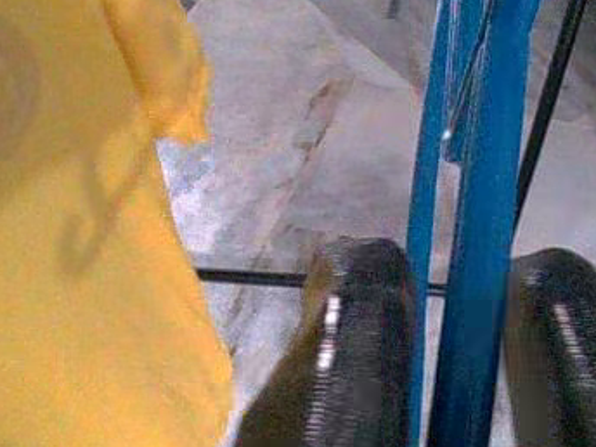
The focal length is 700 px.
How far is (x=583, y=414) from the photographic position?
63 mm

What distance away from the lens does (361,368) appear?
0.068m

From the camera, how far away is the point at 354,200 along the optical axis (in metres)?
0.986

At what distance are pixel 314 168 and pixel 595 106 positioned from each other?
0.501 meters

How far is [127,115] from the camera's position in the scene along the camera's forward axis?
382mm

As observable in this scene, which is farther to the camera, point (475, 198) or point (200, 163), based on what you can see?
point (200, 163)

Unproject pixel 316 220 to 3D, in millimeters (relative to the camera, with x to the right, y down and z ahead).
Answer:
(27, -3, 964)

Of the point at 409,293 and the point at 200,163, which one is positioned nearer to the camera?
the point at 409,293

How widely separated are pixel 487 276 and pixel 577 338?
1.6cm

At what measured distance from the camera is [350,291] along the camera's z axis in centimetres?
7.9

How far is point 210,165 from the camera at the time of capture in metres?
0.998

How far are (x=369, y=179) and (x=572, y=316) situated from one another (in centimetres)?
94.1

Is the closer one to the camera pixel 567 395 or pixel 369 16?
pixel 567 395

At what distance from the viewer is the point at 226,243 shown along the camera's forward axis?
0.933 m

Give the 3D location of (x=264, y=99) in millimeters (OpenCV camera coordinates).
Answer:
(-48, -186, 1073)

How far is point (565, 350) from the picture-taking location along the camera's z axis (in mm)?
70
